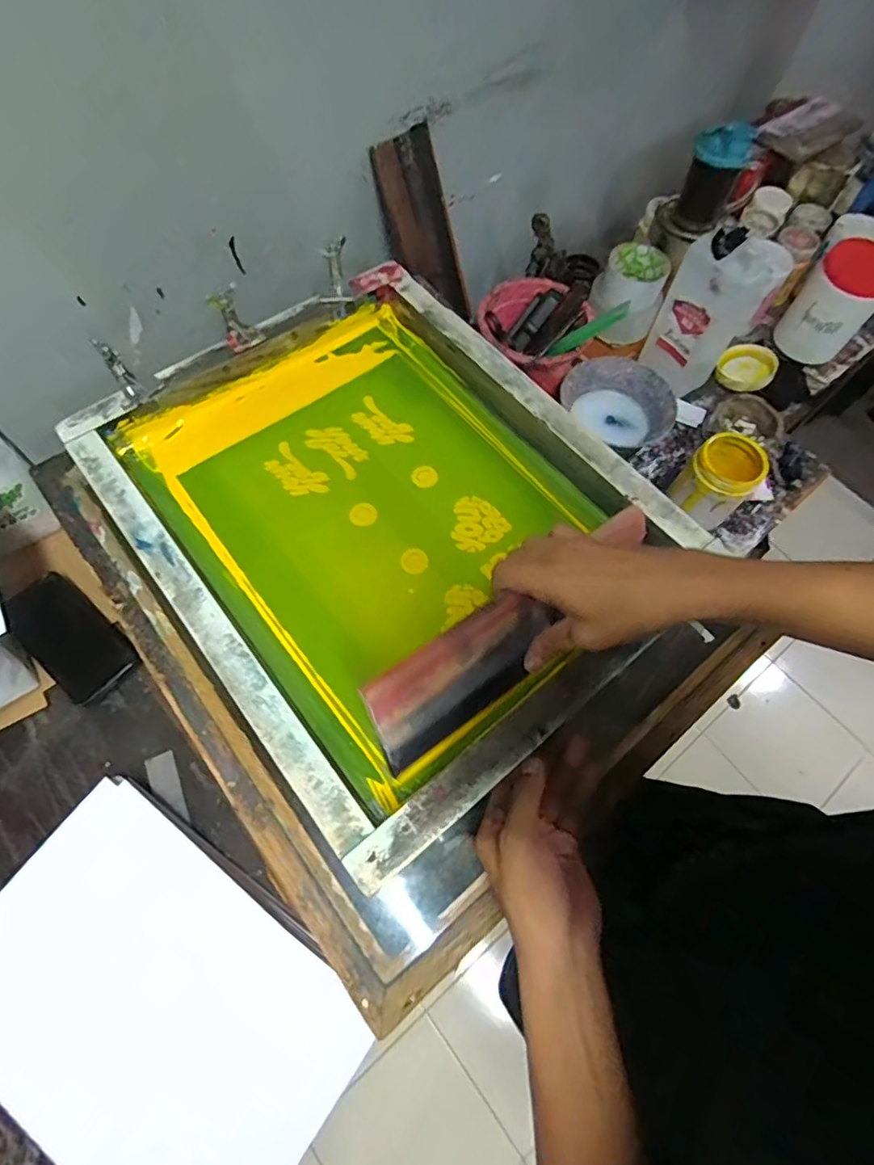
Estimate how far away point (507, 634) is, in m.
0.413
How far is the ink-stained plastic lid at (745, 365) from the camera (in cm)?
85.1
